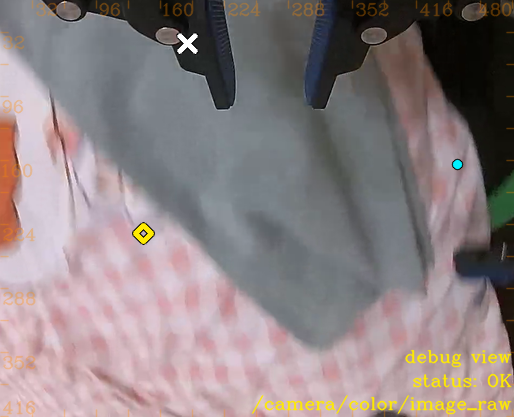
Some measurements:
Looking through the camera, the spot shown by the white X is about 8.2 cm away.
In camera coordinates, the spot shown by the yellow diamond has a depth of 22.7 cm.
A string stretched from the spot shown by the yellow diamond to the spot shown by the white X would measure 16.9 cm.
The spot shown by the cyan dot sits 24.6 cm from the camera.
